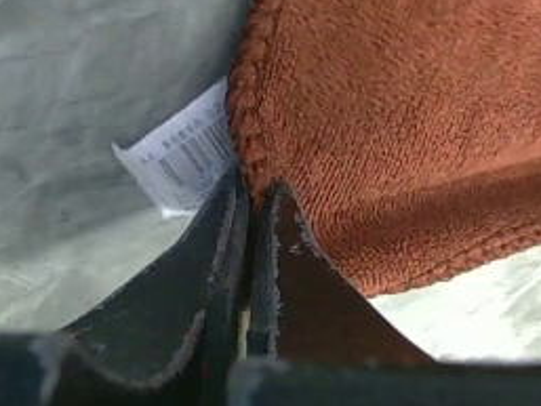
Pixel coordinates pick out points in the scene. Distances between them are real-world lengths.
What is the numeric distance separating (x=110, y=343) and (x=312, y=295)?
2.5 cm

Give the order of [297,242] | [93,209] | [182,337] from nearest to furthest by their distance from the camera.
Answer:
[182,337] < [297,242] < [93,209]

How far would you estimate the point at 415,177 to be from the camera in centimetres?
18.0

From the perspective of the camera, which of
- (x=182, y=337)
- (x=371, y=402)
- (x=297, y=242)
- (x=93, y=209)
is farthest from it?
(x=93, y=209)

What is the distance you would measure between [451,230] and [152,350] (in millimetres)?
132

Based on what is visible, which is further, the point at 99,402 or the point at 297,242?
the point at 297,242

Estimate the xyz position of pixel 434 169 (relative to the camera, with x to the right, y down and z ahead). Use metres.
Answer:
(0.036, -0.008, 0.182)

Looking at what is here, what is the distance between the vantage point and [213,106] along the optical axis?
0.145 m

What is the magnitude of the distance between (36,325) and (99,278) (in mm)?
15

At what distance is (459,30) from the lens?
0.523ft

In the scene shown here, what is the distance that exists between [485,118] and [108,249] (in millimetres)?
85

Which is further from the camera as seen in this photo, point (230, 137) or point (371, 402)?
point (230, 137)

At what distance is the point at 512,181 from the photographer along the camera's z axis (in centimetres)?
20.2

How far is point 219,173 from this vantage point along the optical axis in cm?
15.7

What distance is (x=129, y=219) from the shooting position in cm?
15.4

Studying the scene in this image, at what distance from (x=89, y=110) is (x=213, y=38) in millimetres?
23

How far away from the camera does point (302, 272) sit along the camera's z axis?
0.328 ft

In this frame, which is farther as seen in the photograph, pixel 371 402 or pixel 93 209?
pixel 93 209

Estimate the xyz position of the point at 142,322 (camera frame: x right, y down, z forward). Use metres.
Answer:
(-0.013, 0.012, 0.085)

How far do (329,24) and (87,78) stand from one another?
4.3 cm

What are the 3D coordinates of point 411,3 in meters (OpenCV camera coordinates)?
(0.026, -0.037, 0.149)

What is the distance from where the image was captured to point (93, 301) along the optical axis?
0.165m

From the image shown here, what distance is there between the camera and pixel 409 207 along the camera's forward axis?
0.613ft
